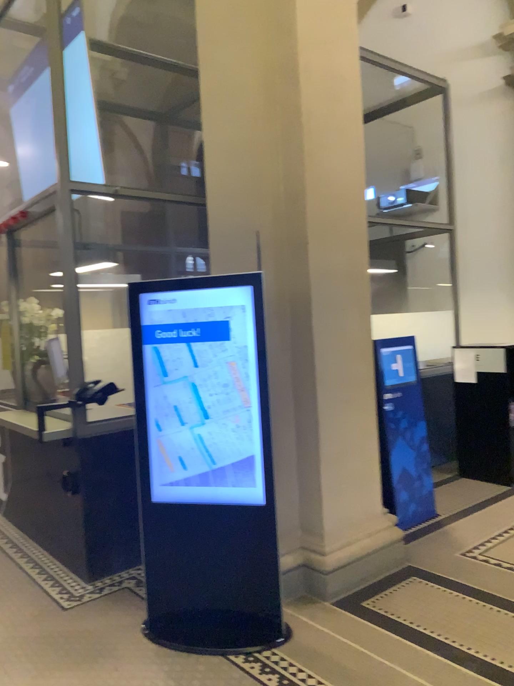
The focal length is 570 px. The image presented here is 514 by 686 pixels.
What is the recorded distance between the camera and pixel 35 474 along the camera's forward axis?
373 cm

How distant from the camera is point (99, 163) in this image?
12.6 feet

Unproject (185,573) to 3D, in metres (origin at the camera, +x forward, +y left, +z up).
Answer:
(2.94, 0.37, -1.22)

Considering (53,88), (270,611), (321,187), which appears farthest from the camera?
(53,88)

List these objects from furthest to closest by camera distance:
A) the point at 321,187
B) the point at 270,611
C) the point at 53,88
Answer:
the point at 53,88, the point at 321,187, the point at 270,611

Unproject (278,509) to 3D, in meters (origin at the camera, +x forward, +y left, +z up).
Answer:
(3.30, -0.13, -1.00)

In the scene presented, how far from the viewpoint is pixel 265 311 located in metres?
3.30

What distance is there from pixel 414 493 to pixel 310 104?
9.14ft

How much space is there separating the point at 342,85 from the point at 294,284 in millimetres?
1180

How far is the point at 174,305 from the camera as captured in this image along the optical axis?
9.64 ft

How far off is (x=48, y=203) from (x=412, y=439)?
3.09 m

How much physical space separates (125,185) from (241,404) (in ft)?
6.87

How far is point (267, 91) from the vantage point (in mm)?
3367

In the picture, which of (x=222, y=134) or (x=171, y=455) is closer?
(x=171, y=455)

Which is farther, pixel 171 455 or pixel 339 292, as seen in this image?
pixel 339 292

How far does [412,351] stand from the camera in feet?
14.4

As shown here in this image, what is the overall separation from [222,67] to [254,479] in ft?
7.82

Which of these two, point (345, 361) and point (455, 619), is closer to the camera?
point (455, 619)

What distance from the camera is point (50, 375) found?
11.9ft

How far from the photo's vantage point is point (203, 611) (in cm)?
293

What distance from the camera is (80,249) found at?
145 inches

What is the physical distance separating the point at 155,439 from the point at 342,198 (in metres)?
1.78

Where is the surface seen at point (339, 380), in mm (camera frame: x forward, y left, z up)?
(3434, -505, -270)
